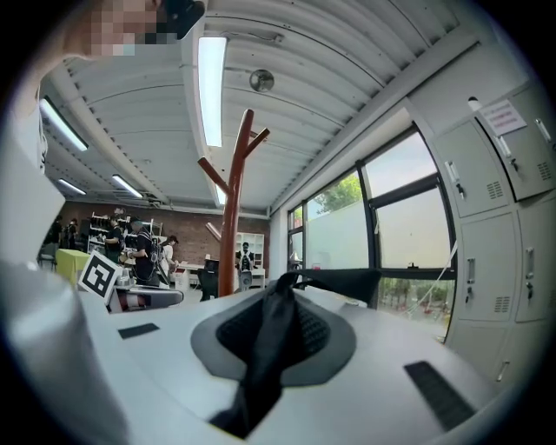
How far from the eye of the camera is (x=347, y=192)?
2044mm

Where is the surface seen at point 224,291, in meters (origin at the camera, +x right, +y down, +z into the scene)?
(-0.107, 0.138, 0.227)

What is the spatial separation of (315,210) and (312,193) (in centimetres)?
42.4

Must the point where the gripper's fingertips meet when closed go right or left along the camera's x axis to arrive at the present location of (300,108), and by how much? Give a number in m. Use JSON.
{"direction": "right", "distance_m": 0.272}

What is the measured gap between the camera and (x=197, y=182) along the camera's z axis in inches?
118.16

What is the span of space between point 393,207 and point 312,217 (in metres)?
1.86

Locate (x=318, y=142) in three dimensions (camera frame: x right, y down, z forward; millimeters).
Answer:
(639, -1281, 1895)

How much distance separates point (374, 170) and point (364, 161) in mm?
251

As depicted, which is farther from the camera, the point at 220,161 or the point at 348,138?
the point at 220,161

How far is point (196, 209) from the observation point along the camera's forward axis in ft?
13.48

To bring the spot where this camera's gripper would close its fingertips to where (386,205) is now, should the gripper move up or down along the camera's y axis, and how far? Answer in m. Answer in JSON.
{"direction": "up", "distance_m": 0.248}

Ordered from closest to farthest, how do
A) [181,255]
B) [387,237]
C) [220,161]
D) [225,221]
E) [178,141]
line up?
[225,221], [387,237], [178,141], [220,161], [181,255]

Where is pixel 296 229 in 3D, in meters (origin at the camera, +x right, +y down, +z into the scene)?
(0.490, 0.214, 3.622)

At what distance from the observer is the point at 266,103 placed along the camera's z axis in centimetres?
128.9

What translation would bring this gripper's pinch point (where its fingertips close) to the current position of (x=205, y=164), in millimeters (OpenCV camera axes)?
(-135, -162, 114)

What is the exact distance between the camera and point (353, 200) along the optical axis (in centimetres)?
190.4

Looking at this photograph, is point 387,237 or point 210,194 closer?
point 387,237

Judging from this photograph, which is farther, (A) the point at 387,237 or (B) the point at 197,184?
(B) the point at 197,184

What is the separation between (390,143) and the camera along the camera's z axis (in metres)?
1.24

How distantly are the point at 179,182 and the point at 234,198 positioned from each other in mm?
3801

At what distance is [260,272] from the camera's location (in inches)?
159.76

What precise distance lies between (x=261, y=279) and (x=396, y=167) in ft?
14.77

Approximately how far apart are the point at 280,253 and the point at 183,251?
3310 millimetres

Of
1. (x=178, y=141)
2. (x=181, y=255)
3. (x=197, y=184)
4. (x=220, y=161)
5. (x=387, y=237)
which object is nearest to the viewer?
(x=387, y=237)

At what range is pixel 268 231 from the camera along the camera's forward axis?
4.89 meters

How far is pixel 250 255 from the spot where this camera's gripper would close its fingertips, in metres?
4.08

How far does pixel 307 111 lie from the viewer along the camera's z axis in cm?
137.6
